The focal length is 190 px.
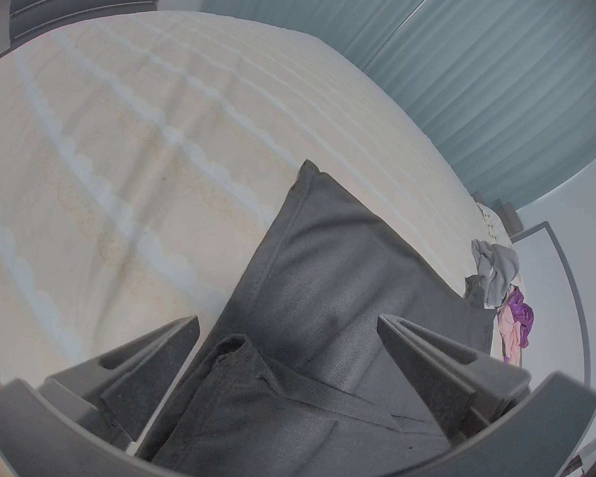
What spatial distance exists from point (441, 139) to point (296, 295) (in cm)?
164.3

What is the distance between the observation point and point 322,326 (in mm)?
136

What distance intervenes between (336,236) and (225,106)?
181 mm

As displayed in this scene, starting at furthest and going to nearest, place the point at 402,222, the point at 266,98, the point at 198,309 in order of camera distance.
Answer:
the point at 402,222 → the point at 266,98 → the point at 198,309

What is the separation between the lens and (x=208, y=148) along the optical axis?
0.148m

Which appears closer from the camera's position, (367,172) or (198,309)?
(198,309)

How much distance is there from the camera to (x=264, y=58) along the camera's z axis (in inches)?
11.03

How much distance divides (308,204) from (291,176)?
0.123ft

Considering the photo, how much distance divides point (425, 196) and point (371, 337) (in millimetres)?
363

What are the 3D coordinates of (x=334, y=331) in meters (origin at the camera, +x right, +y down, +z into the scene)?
(0.028, 0.071, 0.140)

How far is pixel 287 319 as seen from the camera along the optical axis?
0.127m

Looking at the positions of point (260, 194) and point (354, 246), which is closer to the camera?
point (260, 194)

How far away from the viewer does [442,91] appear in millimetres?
912

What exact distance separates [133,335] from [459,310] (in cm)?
42.1

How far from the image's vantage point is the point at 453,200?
0.567m

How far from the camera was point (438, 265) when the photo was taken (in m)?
0.285

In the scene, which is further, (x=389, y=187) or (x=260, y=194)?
(x=389, y=187)

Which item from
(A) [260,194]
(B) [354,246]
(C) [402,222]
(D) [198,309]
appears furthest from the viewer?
(C) [402,222]

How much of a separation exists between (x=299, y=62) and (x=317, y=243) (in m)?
0.473

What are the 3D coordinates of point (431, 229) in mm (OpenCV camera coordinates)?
(249, -14, 325)

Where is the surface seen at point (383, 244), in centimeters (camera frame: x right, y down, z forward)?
(9.5, 0.8, 20.8)

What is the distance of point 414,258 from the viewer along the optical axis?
0.236 metres

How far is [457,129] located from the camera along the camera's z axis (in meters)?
1.029
